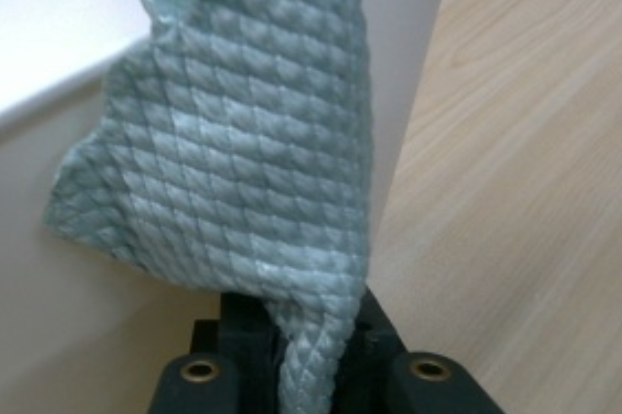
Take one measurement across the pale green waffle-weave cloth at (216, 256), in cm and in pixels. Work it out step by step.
Actual size ≈ 4.5 cm
Endpoints: (108, 254), (368, 261)
Size in pixels = √((368 - 108)² + (261 - 254)²) = 260 px
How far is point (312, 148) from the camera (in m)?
0.07
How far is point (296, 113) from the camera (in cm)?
7.0
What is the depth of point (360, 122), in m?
0.07
